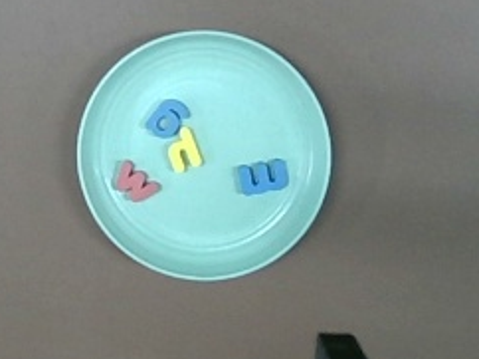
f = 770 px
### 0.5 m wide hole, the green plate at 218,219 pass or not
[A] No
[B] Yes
[B]

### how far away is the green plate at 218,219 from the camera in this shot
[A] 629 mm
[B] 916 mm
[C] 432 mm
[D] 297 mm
[A]

